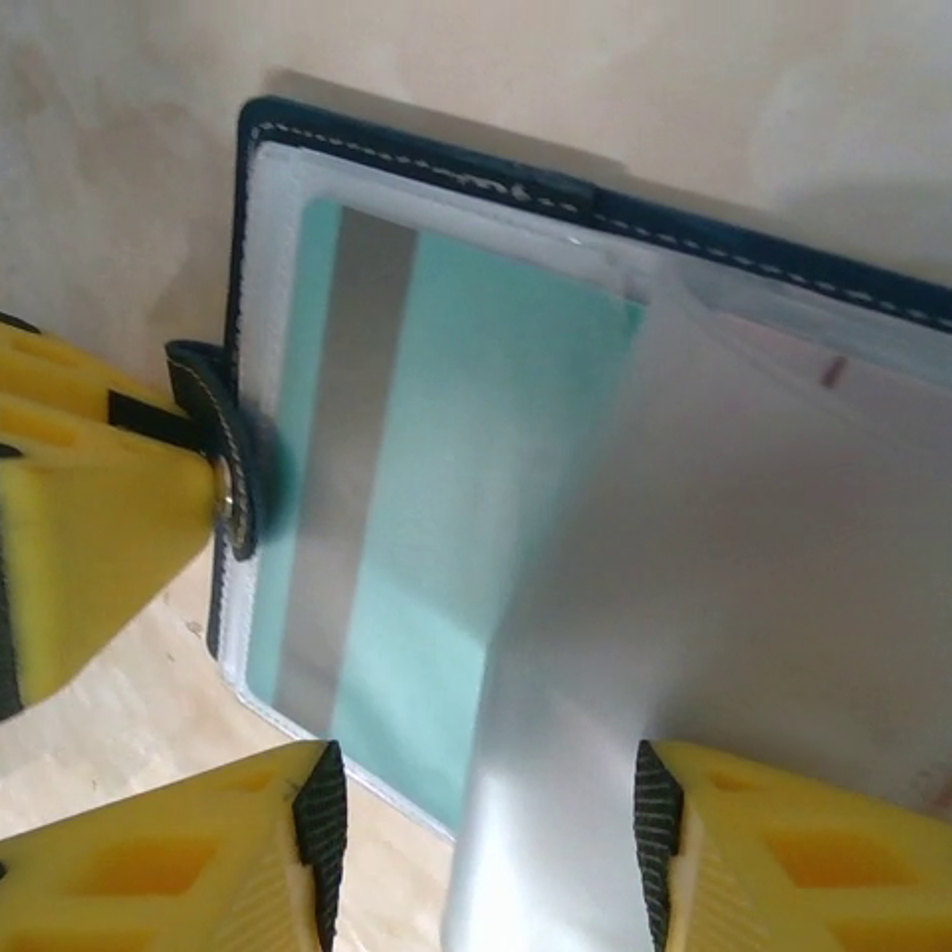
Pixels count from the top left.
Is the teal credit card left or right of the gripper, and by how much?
Left by 5 mm
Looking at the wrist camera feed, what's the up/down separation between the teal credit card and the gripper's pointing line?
Up by 40 mm
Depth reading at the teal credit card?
108 mm
